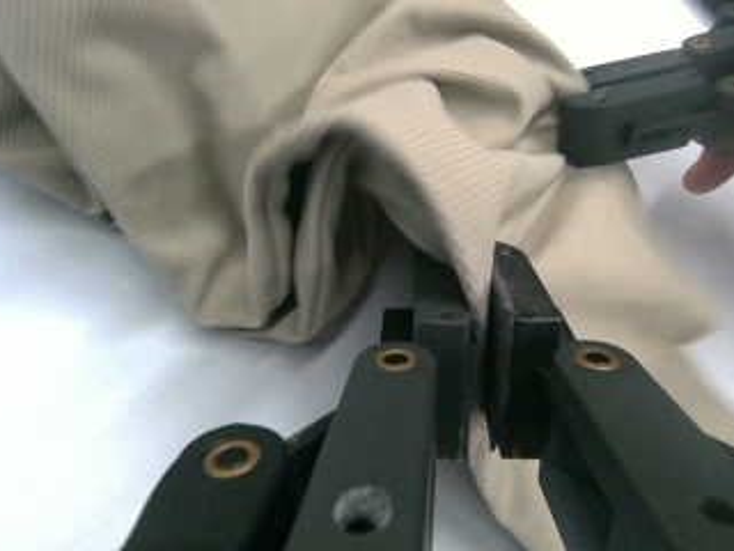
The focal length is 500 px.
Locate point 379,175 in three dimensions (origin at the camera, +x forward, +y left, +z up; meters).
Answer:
(0.094, -0.003, 0.019)

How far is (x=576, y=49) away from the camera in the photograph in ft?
0.834

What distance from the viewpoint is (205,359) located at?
0.120 m

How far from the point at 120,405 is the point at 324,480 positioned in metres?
0.075

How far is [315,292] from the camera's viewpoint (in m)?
0.101

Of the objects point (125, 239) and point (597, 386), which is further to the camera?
point (125, 239)

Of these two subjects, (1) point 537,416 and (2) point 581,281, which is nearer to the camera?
(1) point 537,416

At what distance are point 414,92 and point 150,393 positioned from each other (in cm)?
8.5

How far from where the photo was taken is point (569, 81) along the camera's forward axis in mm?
136

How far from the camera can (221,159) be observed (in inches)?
4.22

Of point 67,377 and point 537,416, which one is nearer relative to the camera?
point 537,416

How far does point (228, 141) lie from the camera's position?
0.102 meters

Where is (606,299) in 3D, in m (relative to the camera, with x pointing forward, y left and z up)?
(0.126, -0.063, -0.006)

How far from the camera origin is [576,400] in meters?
0.063

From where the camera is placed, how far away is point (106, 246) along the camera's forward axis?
12.2cm

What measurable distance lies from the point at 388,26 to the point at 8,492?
0.386 ft

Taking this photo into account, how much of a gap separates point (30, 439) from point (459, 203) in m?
0.094

